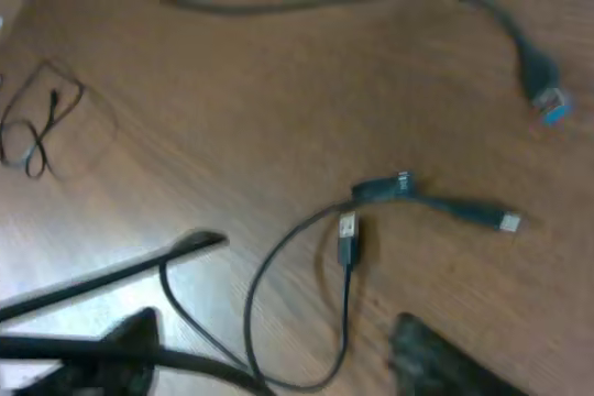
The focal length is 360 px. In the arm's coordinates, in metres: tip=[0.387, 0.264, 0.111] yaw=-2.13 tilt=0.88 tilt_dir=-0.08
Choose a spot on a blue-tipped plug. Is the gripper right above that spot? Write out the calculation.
Blue-tipped plug: pixel (547, 105)
Where the gripper would land: (386, 322)
Gap right in the image ≈ 0.091 m
Gap up in the image ≈ 0.105 m
Image right, in the arm's axes = (cos(yaw), sin(yaw)) = (cos(-2.13), sin(-2.13)) = (-0.531, -0.848)
Image up, in the arm's axes = (-sin(yaw), cos(yaw)) = (0.848, -0.531)
Move = gap right · image right + gap up · image up = 0.091 · (-0.531, -0.848) + 0.105 · (0.848, -0.531) = (0.041, -0.133) m
New position = tip + move = (0.387, 0.264) + (0.041, -0.133) = (0.428, 0.131) m
Length of the move = √(0.041² + (-0.133)²) = 0.139 m
Lined up (within 0.02 m)? 0.139 ≥ 0.02, so no
